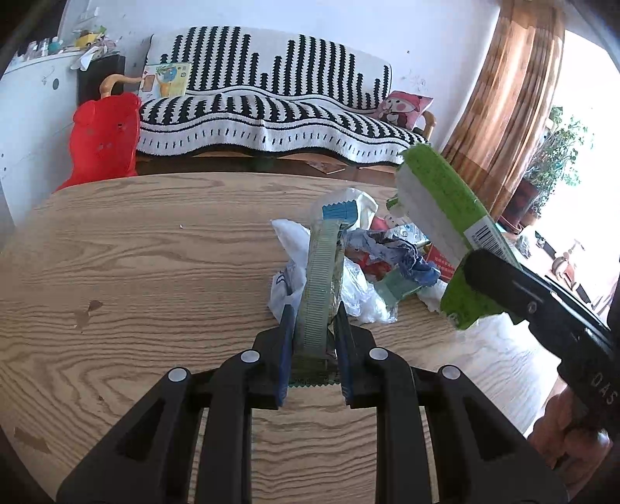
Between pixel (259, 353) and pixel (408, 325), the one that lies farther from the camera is pixel (408, 325).
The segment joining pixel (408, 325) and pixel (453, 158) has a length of 2279 millimeters.
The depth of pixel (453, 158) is 1867 millimeters.
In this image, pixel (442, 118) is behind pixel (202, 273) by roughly 1507 millimeters.
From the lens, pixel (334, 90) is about 1212 millimeters away.
